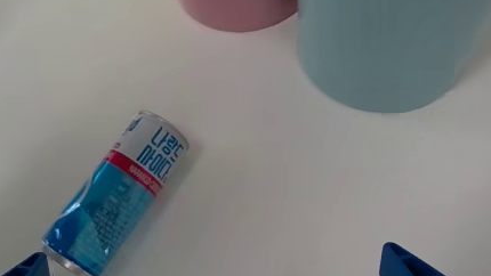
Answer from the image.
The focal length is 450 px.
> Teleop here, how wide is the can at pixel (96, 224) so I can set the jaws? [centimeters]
4.9cm, roughly.
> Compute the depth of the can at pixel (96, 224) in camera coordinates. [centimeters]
Looks like 33.2cm.
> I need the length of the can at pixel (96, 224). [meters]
Estimated 0.131m.
